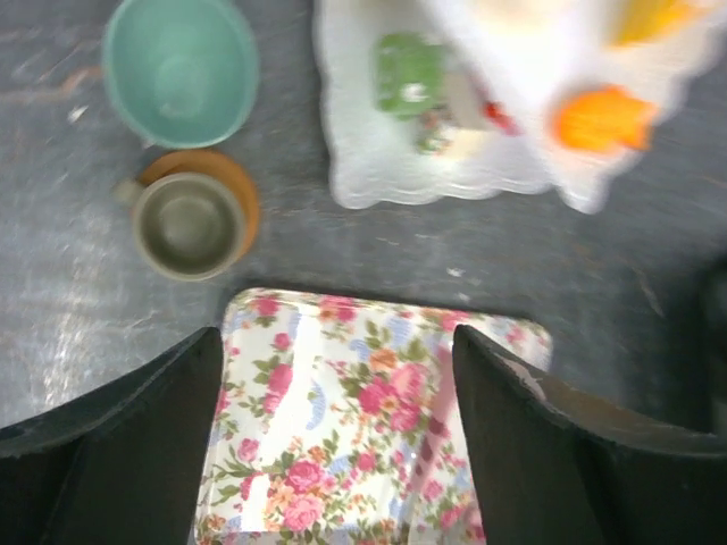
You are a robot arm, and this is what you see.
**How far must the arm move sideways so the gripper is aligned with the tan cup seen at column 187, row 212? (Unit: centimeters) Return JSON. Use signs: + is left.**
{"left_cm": 10.8}

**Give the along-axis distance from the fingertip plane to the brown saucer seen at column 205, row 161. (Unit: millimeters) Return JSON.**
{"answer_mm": 205}

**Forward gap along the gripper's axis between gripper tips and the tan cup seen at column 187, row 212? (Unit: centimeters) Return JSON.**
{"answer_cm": 17.9}

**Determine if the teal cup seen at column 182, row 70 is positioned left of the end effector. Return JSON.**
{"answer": true}

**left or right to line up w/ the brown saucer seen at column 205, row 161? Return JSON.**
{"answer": "left"}

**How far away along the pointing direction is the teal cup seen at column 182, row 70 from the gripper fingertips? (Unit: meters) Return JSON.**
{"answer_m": 0.248}

